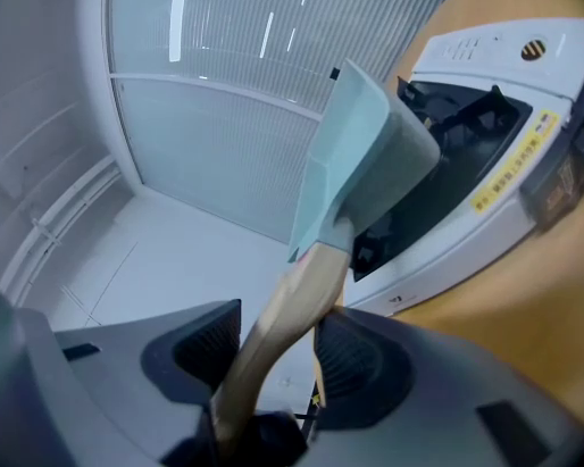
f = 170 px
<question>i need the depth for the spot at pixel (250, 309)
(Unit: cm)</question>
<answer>130.6 cm</answer>
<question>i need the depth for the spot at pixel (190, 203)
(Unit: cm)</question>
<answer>141.8 cm</answer>
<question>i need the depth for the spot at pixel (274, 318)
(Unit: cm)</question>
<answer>8.3 cm</answer>
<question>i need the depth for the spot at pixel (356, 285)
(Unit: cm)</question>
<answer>18.8 cm</answer>
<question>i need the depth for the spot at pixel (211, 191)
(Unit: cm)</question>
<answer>123.0 cm</answer>
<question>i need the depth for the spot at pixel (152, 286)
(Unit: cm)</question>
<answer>117.7 cm</answer>
